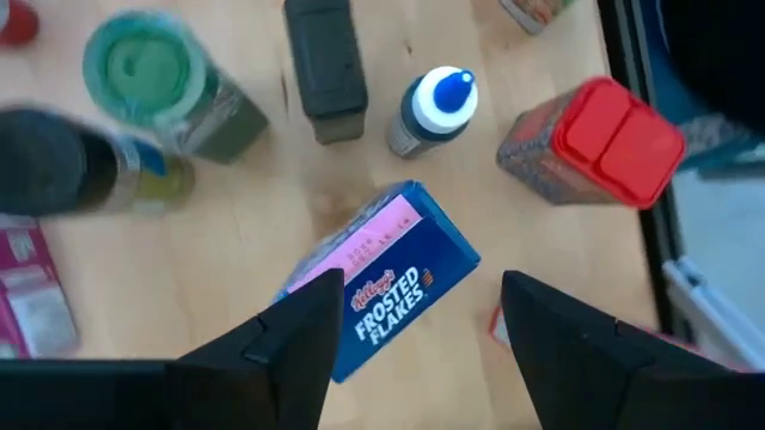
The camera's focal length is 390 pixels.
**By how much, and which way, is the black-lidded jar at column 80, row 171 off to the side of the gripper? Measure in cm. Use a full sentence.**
The side-to-side move that centers the gripper on the black-lidded jar at column 80, row 171 is 12.8 cm left.

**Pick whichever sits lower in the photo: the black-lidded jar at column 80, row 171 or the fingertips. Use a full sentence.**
In the photo, the fingertips appear lower than the black-lidded jar at column 80, row 171.

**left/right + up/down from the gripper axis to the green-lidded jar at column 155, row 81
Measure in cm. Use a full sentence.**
To line the gripper up with the green-lidded jar at column 155, row 81 in its own frame, it should move 9.7 cm left and 5.5 cm up.

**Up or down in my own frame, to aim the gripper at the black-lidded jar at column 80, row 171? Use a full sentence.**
In the tool frame, pointing straight at the black-lidded jar at column 80, row 171 requires the gripper to move up.

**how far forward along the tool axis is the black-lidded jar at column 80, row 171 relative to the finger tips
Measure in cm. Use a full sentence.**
The gripper's remaining advance to be level with the black-lidded jar at column 80, row 171 is 4.7 cm.

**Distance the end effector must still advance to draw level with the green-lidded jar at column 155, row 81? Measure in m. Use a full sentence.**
The remaining forward travel before the fingers are even with the green-lidded jar at column 155, row 81 is 0.057 m.

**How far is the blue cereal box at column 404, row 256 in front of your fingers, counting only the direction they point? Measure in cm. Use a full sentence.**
Depth-wise, along the approach, the blue cereal box at column 404, row 256 lies in front of the fingers by 3.0 cm.

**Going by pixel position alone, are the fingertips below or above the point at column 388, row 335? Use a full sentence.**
The fingertips appear above the point at column 388, row 335 in the picture.

